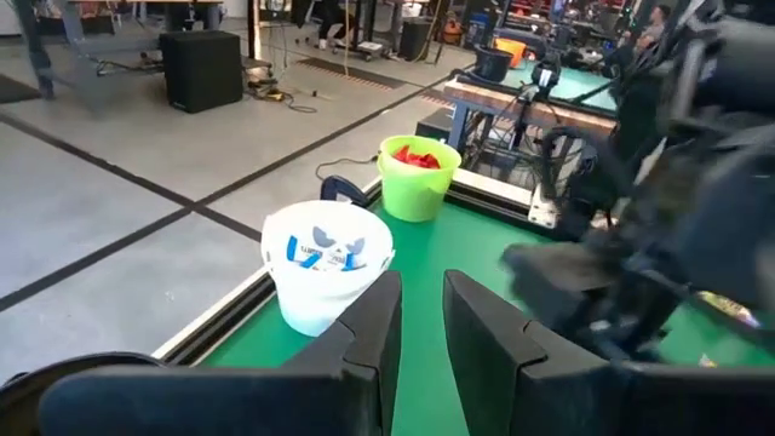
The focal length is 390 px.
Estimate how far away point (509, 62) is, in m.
1.84
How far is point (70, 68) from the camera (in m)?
3.23
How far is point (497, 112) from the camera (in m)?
1.72
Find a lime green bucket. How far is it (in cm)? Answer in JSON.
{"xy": [415, 185], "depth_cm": 67.0}
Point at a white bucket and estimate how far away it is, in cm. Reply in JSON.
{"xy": [316, 292], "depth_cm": 41.7}
